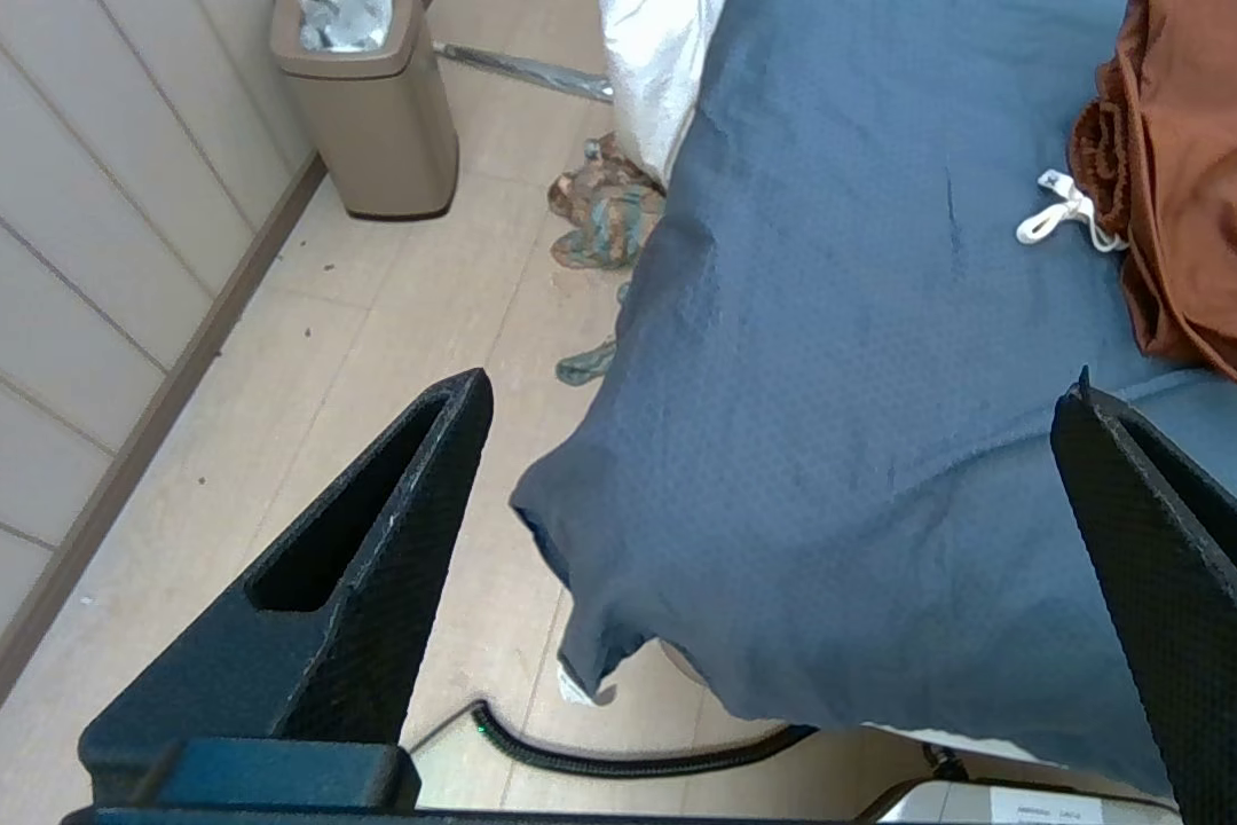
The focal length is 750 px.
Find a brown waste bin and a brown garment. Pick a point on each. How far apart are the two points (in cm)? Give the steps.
Brown waste bin: pixel (369, 93), depth ≈ 91.9 cm
Brown garment: pixel (1234, 150), depth ≈ 45.6 cm
Difference across the image ≈ 79.3 cm
Depth difference = 91.9 - 45.6 = 46.3 cm
Total distance = √(difference across the image² + depth difference²) = √(79.3² + 46.3²) = 91.8 cm
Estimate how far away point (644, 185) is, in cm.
115.6
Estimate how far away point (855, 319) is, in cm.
42.7
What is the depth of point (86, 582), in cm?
78.4
